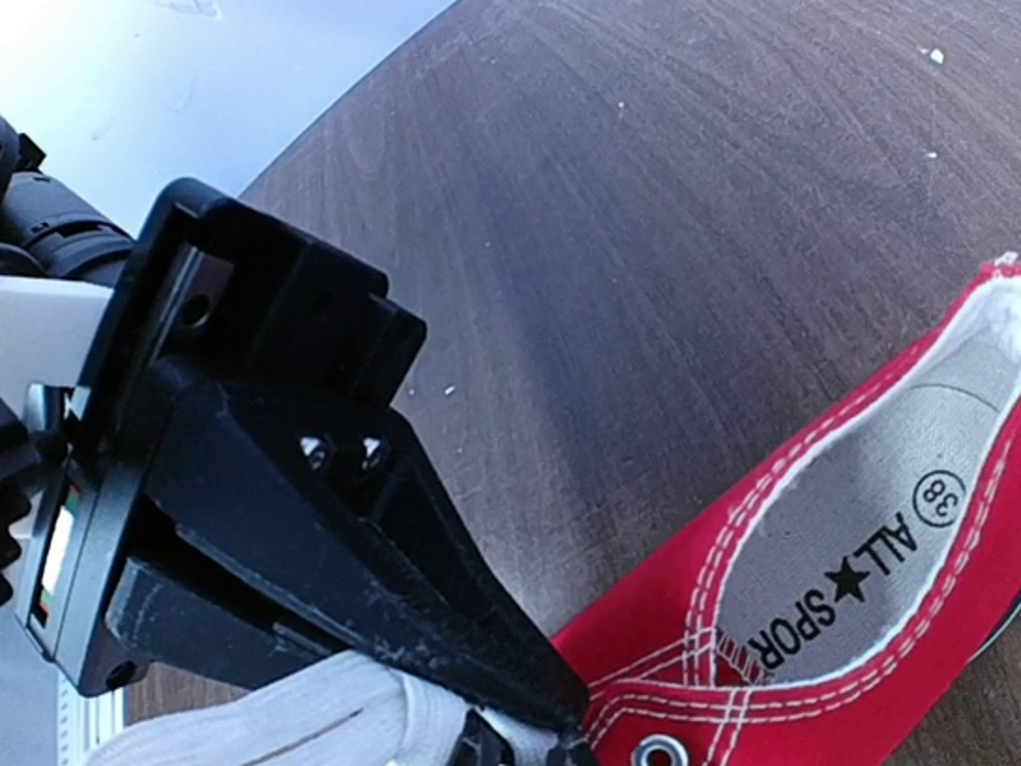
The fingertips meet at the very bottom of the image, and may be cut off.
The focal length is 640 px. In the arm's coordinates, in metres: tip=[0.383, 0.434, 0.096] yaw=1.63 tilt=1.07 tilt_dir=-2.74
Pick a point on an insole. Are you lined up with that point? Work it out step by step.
Insole: at (842, 557)
Where the gripper would land if lowered vertically: (521, 754)
Error right in the picture ~ 0.051 m
Error up in the picture ~ 0.037 m
Picture right, in the arm's axes = (cos(yaw), sin(yaw)) = (cos(1.63), sin(1.63)) = (-0.059, 0.998)
Picture up, in the arm's axes = (-sin(yaw), cos(yaw)) = (-0.998, -0.059)
Move = error right * picture right + error up * picture up = 0.051 * (-0.059, 0.998) + 0.037 * (-0.998, -0.059) = (-0.040, 0.049) m
New position = tip + move = (0.383, 0.434) + (-0.040, 0.049) = (0.343, 0.483) m
Distance to move = sqrt((-0.040)**2 + 0.049**2) = 0.063 m
Lined up (within 0.02 m)? 0.063 >= 0.02, so no
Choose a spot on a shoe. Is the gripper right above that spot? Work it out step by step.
Shoe: at (761, 662)
Where the gripper would land if lowered vertically: (521, 754)
Error right in the picture ~ 0.028 m
Error up in the picture ~ 0.017 m
Picture right, in the arm's axes = (cos(yaw), sin(yaw)) = (cos(1.63), sin(1.63)) = (-0.059, 0.998)
Picture up, in the arm's axes = (-sin(yaw), cos(yaw)) = (-0.998, -0.059)
Move = error right * picture right + error up * picture up = 0.028 * (-0.059, 0.998) + 0.017 * (-0.998, -0.059) = (-0.019, 0.027) m
New position = tip + move = (0.383, 0.434) + (-0.019, 0.027) = (0.364, 0.461) m
Distance to move = sqrt((-0.019)**2 + 0.027**2) = 0.033 m
Lined up (within 0.02 m)? 0.033 >= 0.02, so no
